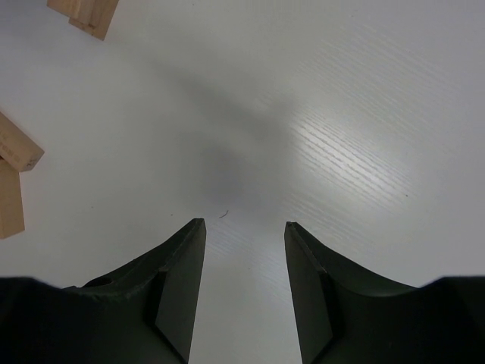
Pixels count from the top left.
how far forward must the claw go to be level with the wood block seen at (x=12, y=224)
About 8.0 centimetres

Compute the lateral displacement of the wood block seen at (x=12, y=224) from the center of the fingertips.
Left by 22.5 centimetres

